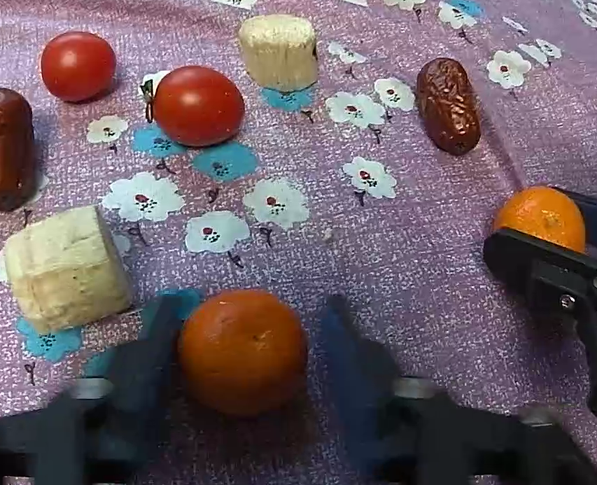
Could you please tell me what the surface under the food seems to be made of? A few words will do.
Woven fabric, like a tablecloth

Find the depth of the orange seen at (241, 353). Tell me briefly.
Approximately 10.2 centimetres.

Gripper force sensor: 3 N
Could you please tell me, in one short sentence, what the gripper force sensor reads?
The gripper force sensor reads 3 N.

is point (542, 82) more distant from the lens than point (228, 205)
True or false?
true

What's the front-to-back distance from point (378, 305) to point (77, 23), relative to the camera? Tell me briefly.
4.0 centimetres behind.

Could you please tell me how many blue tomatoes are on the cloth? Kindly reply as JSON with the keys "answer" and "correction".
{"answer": null, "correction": "The tomatoes in view are red, not blue; there are two of them."}

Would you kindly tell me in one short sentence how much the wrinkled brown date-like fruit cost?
I'm sorry, but I can't tell its price from the photo.

